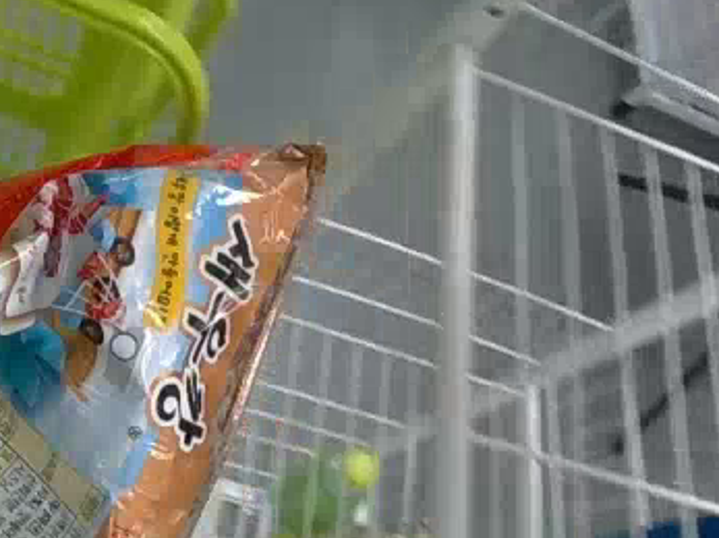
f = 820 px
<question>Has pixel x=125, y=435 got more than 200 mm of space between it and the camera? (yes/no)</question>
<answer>No.</answer>
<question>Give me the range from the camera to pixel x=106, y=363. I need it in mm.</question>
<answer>170 mm.</answer>
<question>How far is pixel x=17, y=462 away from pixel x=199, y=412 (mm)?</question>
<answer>42 mm.</answer>
